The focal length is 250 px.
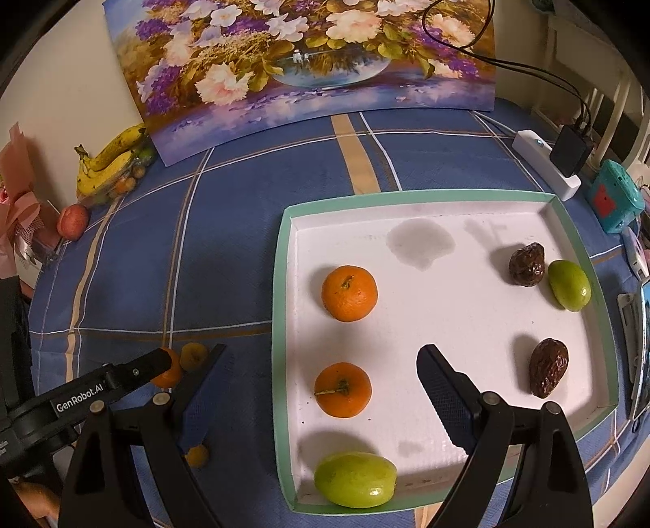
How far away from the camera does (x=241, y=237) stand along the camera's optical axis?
231 millimetres

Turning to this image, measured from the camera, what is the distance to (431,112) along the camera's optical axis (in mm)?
294

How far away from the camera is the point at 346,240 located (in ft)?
0.69

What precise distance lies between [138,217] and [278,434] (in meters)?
0.35

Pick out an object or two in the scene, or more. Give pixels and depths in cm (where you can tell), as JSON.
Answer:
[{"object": "white power strip", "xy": [544, 162]}, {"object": "teal box", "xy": [615, 201]}, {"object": "red fruit", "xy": [72, 221]}, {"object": "green-rimmed white tray", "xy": [284, 284], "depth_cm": 17.9}, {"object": "floral painting", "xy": [300, 60]}]

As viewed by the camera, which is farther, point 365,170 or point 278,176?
point 278,176

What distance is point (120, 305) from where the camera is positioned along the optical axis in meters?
0.22

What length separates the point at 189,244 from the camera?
0.787 ft

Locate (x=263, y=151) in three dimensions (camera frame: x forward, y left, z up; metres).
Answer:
(0.291, 0.080, 0.168)

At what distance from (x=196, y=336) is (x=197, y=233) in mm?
114

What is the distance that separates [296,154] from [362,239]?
0.15 meters

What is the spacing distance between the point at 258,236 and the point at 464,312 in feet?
0.63

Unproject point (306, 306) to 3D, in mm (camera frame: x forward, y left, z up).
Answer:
(190, 13, -21)

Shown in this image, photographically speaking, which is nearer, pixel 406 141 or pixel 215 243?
pixel 215 243

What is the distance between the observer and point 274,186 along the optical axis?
0.25m

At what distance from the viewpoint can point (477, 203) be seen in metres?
0.19

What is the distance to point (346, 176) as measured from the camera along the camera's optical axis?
24.0 cm

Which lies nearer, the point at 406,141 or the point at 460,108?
the point at 406,141
